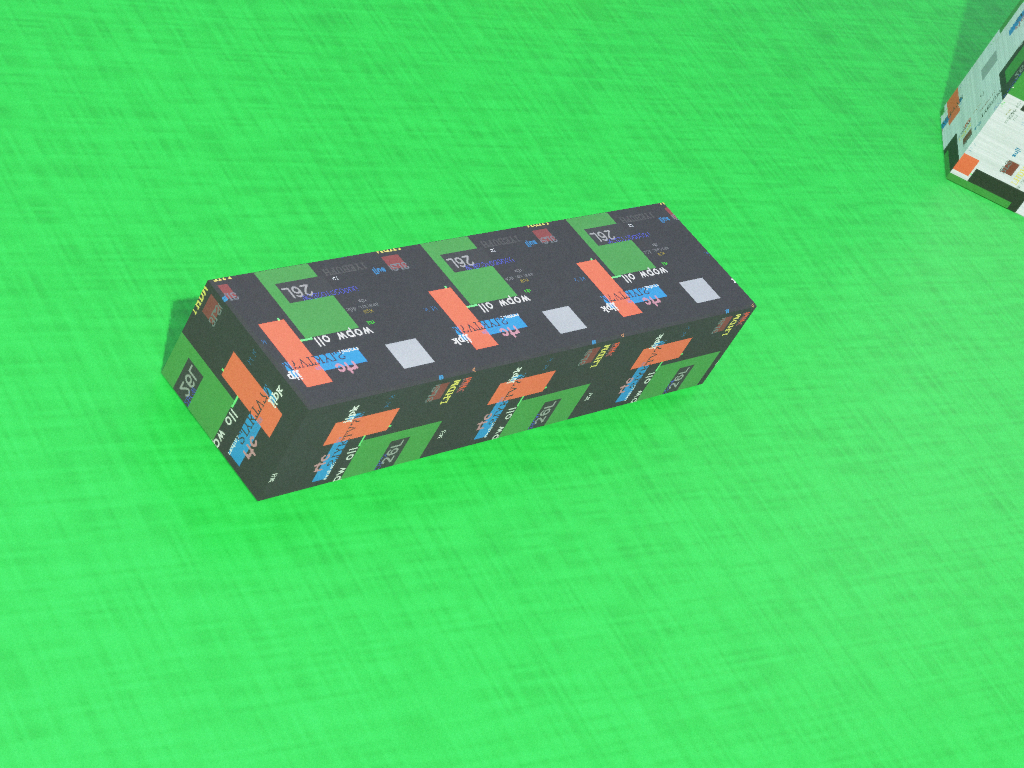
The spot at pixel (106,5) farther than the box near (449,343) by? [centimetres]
11 cm
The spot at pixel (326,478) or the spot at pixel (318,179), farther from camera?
the spot at pixel (318,179)
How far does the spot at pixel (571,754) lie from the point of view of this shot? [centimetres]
60 cm
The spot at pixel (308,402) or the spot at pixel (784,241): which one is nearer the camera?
the spot at pixel (308,402)
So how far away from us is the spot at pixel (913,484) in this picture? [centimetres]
76 cm
